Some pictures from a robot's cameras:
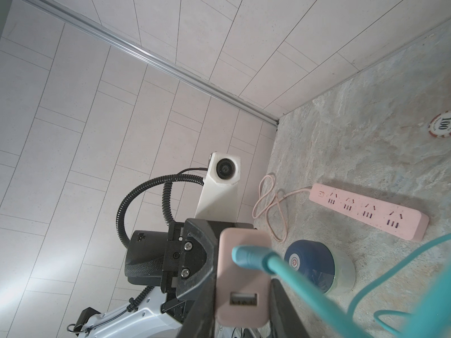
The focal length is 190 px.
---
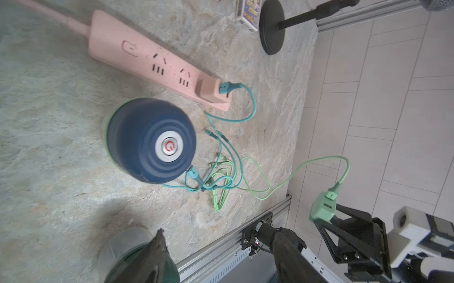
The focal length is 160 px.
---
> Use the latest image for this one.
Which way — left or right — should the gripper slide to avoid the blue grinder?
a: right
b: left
a
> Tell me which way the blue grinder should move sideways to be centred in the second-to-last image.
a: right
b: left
b
